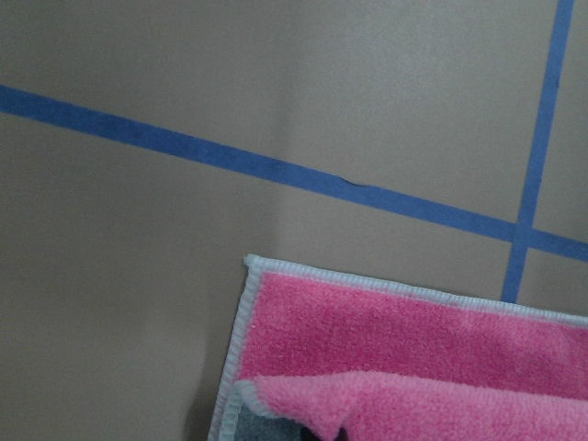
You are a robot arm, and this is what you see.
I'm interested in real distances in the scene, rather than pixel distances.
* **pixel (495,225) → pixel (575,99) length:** 83 millimeters
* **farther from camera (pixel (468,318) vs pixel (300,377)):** pixel (468,318)
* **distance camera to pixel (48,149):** 171 millimeters
